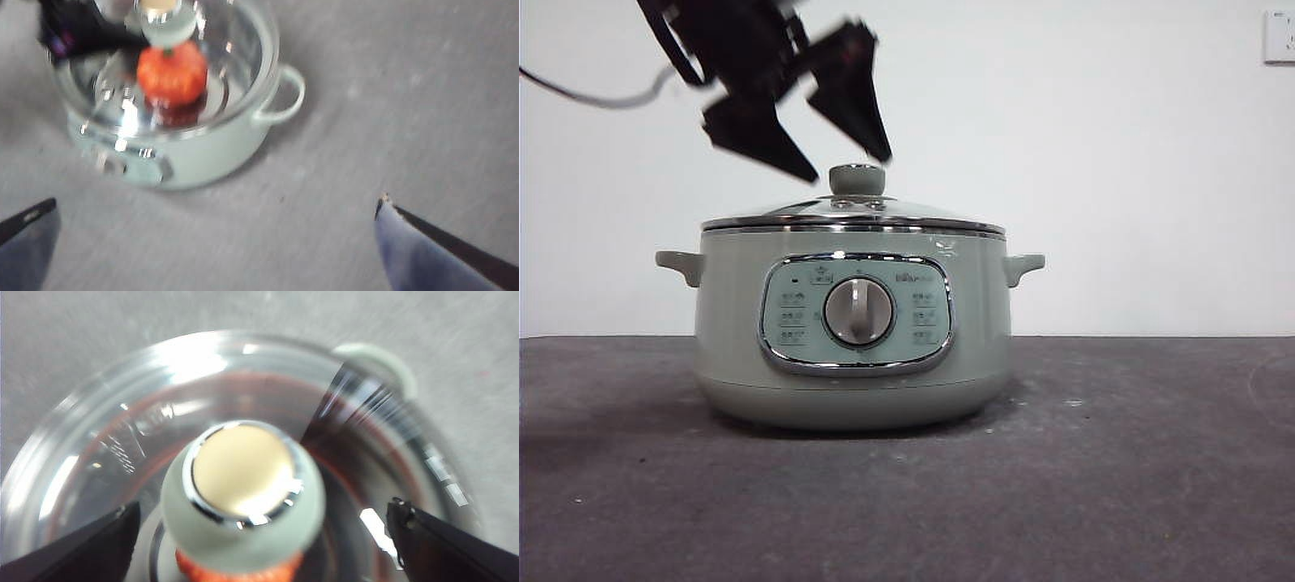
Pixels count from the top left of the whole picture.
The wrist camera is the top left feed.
(1) Distance of the small orange pumpkin @ (171, 75) from the gripper fingertips?
A. 37 cm
B. 151 cm
C. 75 cm
Solution: A.
